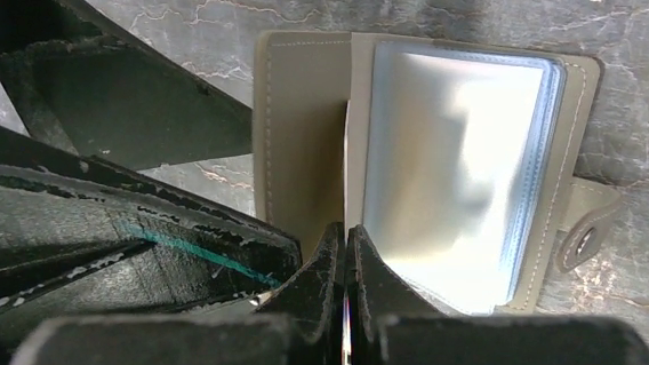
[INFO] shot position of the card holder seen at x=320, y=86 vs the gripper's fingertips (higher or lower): higher
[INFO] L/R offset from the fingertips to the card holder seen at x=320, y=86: left: 0.7 centimetres
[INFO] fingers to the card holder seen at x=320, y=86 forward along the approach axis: 3.0 centimetres
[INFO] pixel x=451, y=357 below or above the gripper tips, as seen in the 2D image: below
